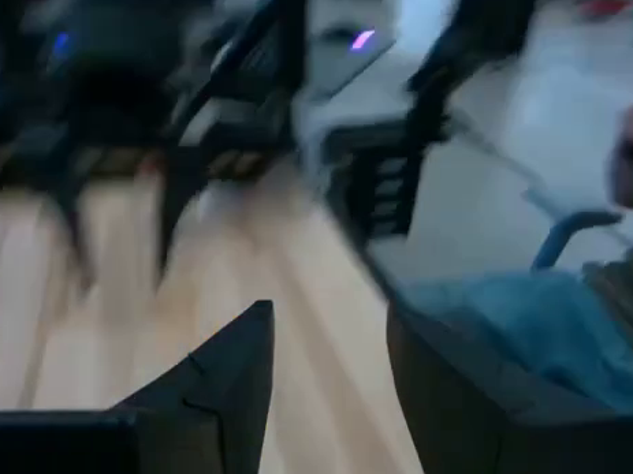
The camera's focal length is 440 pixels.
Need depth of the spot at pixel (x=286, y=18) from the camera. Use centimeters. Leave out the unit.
57.5
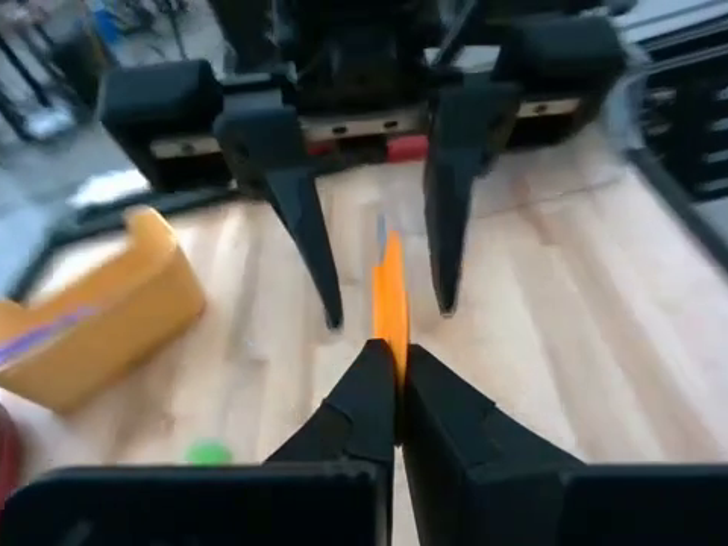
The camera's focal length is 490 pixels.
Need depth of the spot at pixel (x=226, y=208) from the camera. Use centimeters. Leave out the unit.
64.3
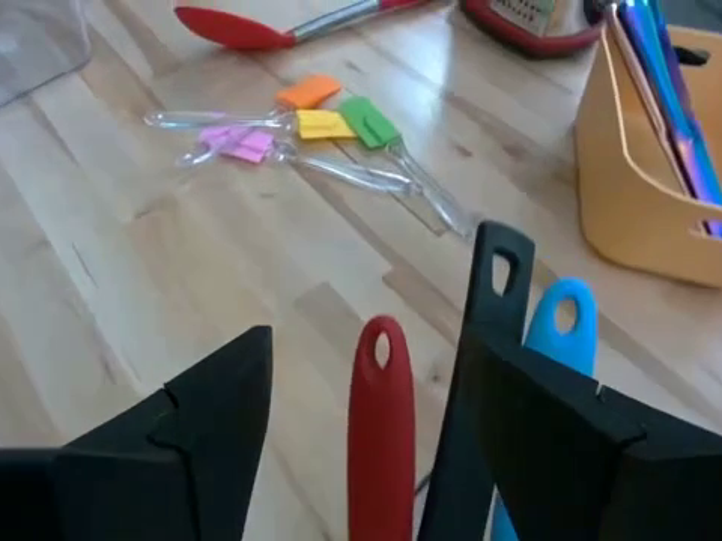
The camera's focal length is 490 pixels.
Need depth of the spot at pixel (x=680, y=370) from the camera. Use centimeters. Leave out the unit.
31.5
